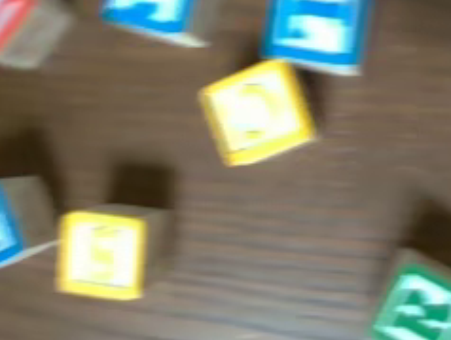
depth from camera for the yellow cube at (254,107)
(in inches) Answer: 8.4
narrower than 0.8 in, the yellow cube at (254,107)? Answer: Nope.
